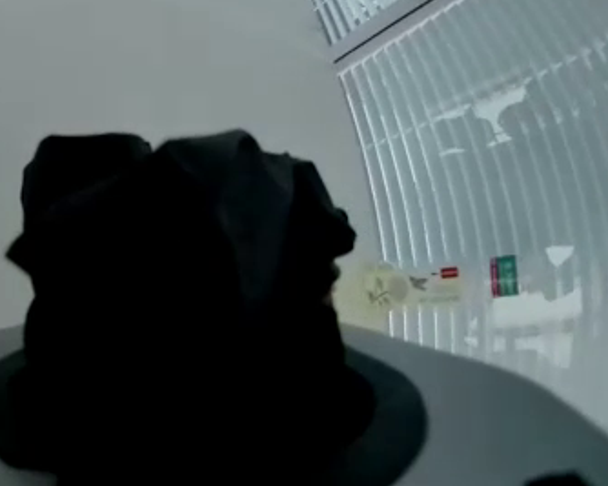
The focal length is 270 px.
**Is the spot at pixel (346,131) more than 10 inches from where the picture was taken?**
yes

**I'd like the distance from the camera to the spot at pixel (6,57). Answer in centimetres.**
9.0 centimetres

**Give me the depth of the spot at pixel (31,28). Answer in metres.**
0.100 metres

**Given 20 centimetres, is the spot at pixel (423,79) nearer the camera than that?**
no

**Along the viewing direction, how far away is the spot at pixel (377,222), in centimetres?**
45.1 centimetres

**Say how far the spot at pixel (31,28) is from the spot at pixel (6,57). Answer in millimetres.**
38 millimetres

